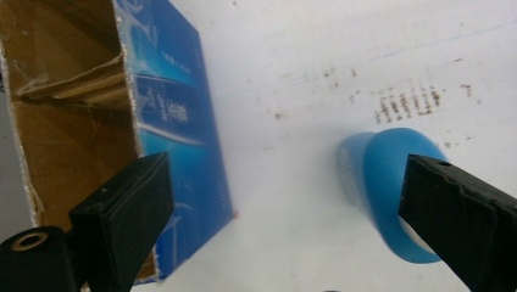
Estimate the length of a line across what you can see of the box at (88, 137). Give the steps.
Actual size ~ 18.1 cm
Edges: (18, 151), (212, 114)
Size in pixels = sqrt((212 - 18)**2 + (151 - 114)**2) = 197 px
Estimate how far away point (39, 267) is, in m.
0.052
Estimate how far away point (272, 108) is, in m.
0.329
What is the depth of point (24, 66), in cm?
21.0
